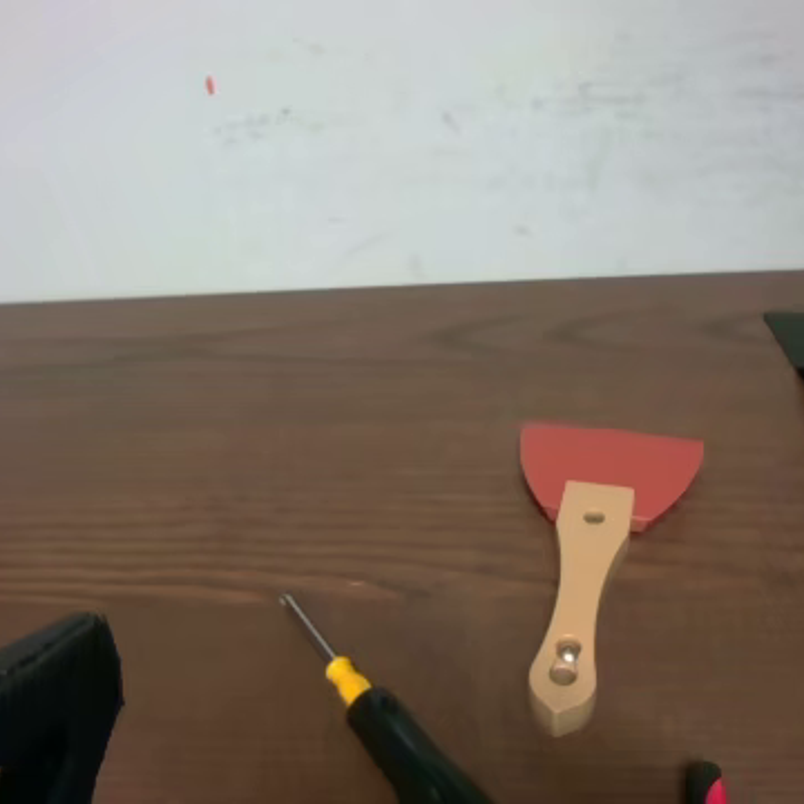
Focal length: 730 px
Is the orange-bladed scraper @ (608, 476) still farther away than 50cm along the line the tool tip is pointing? (yes/no) Answer: no
Need the left-right offset of the orange-bladed scraper wrt the fingertips. Answer in cm. Reply in plain English. Answer: Around 6.6cm right.
Horizontal alignment with the screwdriver requires moving which way, left or right? Reply in plain English. Answer: Left for the screwdriver.
The screwdriver — how far ahead of the fingertips along the approach axis (cm)? Reply in plain English. Answer: Around 10.9cm forward.
As viewed from the wrist camera, by how much is the screwdriver above or below the gripper's line (cm)? Reply in plain English. Answer: 13.9cm down.
